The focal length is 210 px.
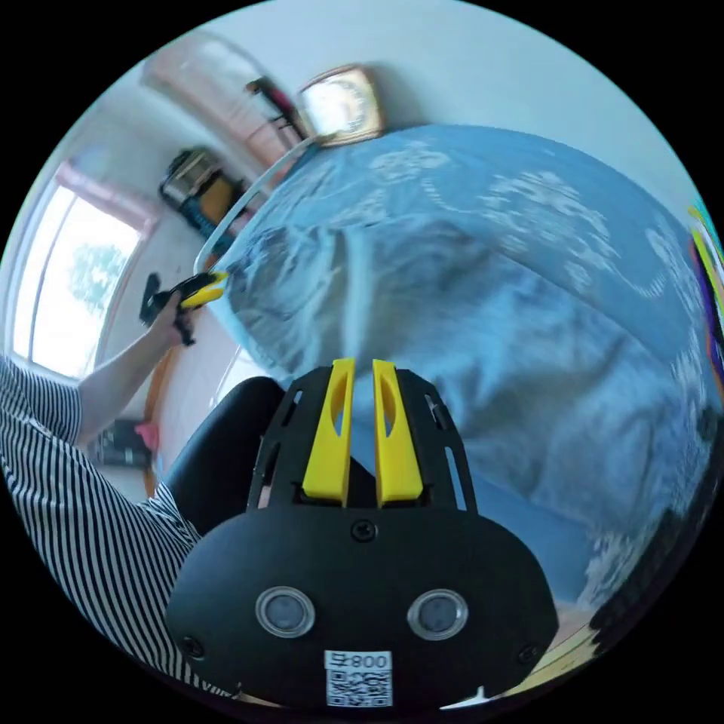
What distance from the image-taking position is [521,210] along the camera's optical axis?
0.25 m

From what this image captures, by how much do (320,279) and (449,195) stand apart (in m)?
0.31

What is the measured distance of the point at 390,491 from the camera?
2.35 inches

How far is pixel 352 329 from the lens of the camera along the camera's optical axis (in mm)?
294

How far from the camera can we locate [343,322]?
30.9 centimetres

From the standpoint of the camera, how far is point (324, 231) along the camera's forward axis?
402mm

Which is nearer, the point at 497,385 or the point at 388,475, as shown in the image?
the point at 388,475

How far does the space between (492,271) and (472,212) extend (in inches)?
5.79

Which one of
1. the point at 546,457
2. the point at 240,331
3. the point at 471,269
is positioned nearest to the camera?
the point at 546,457

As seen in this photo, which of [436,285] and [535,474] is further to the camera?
[436,285]

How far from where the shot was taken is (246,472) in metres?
0.30

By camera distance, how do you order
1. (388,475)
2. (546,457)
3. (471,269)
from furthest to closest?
(471,269) > (546,457) > (388,475)

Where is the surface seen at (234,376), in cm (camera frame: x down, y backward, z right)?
(6.4, -134.3, -93.9)

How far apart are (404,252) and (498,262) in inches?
5.58

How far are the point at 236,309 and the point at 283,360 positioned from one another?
0.761 ft

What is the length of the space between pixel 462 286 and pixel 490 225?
0.15 metres

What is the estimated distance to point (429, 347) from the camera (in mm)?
254

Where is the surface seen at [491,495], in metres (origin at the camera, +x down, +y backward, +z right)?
(0.146, -0.192, 0.142)

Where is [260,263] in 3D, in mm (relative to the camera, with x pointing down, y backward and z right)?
(-258, -454, -265)

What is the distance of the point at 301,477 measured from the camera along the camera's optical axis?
0.06 meters

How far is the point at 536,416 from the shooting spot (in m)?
0.19

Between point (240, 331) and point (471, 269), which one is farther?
point (240, 331)

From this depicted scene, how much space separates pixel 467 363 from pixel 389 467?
0.666 ft
